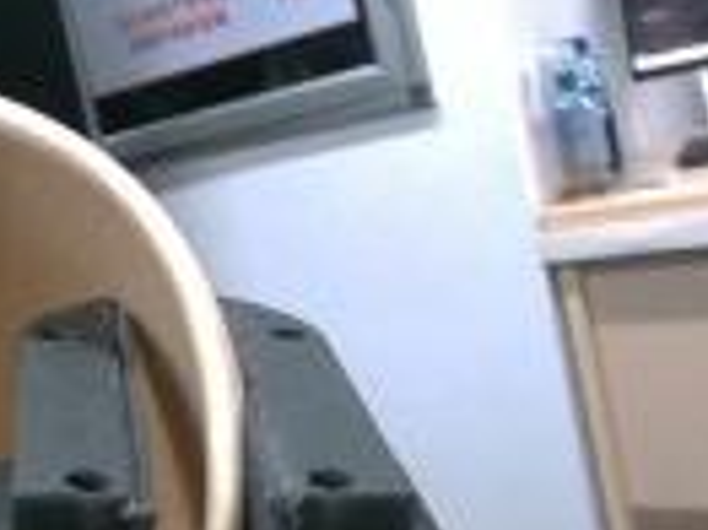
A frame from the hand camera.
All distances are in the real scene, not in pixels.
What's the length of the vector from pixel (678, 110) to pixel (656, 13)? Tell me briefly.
Approximately 0.26 meters.

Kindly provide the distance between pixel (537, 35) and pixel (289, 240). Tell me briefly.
approx 0.45 meters

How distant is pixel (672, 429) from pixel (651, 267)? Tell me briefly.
Somewhere around 0.22 meters.

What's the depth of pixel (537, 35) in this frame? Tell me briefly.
About 1.67 meters from the camera.

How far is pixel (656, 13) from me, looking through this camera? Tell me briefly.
It's roughly 1.89 meters from the lens.

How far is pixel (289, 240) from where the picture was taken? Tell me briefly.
About 1.83 meters.

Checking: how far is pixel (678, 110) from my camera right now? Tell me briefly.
Depth: 2.10 meters.

